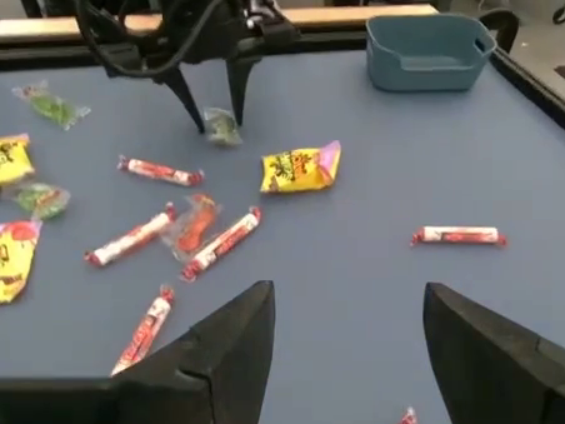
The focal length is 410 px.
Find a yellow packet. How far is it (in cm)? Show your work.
Pixel: (300, 169)
Opposite edges: (263, 178), (337, 163)
Size in pixels = √((337 - 263)² + (178 - 163)²) = 76 px
Real size ≈ 7.1 cm
Distance = focal length × real size / size in pixels = 410 × 7.1 / 76 = 38.3 cm
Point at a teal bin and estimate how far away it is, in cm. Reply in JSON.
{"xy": [428, 50], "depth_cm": 56.7}
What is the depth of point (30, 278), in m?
0.297
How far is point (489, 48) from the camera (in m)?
0.505
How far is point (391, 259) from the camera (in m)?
0.325
